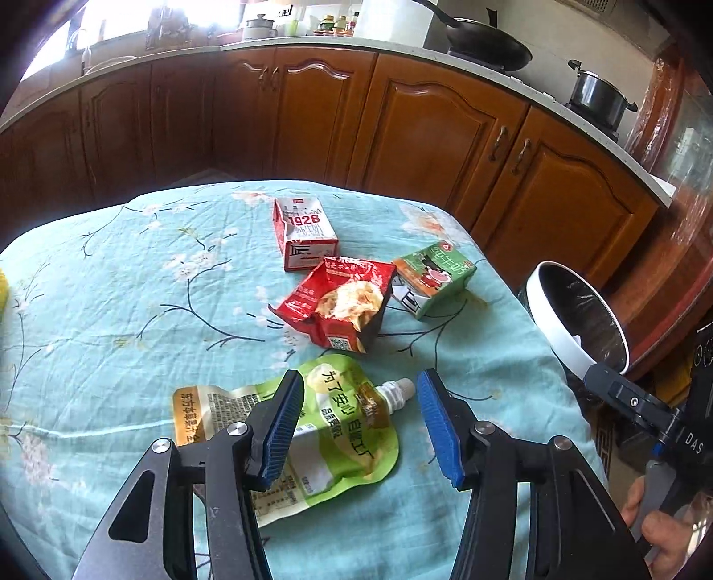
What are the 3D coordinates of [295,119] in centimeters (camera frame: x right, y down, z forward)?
(-25.5, -70.2, 90.4)

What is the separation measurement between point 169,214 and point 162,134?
1.23m

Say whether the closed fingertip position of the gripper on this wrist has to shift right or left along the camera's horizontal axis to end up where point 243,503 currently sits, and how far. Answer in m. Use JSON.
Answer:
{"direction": "left", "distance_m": 0.028}

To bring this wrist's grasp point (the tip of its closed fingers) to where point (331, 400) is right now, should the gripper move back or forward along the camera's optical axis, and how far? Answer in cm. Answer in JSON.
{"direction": "forward", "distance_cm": 4.3}

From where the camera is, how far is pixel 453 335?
269 mm

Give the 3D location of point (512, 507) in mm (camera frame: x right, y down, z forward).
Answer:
(36, 49, 45)

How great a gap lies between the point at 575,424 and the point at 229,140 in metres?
1.62

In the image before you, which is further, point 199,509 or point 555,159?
point 555,159

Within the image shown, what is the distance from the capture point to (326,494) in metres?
0.14

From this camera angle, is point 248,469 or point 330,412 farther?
point 330,412

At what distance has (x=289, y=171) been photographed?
1076 millimetres

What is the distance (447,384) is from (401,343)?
0.06 metres

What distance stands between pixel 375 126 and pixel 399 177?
0.19m

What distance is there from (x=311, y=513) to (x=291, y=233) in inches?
9.06

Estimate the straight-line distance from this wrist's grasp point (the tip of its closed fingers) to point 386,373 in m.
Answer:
0.10

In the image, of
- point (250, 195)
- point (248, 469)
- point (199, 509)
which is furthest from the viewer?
point (250, 195)

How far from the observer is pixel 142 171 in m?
0.99

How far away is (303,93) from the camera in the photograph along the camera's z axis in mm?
812

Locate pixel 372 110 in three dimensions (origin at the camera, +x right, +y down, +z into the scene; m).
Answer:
(0.036, -0.599, 0.741)

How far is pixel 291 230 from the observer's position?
0.26 metres

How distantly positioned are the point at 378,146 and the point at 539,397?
0.84 m

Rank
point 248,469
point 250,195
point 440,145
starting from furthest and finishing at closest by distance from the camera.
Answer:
1. point 440,145
2. point 250,195
3. point 248,469

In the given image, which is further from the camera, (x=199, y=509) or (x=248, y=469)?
(x=199, y=509)

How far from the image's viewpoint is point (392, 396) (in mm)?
188

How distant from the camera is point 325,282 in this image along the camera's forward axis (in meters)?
0.22

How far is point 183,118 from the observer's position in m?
0.99

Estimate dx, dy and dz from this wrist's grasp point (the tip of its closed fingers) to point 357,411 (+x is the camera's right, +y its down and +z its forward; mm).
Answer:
(-2, 36, 39)
